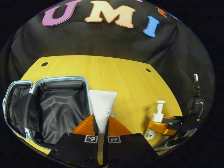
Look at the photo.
A string stretched from the white tube at 102,107 to point 85,59 would measure 49.0cm.
Point 100,45 and the pale-blue suitcase at 47,109 sit about 57.7cm from each other.
The estimated depth of the pale-blue suitcase at 47,109 from the camera is 18.9cm.
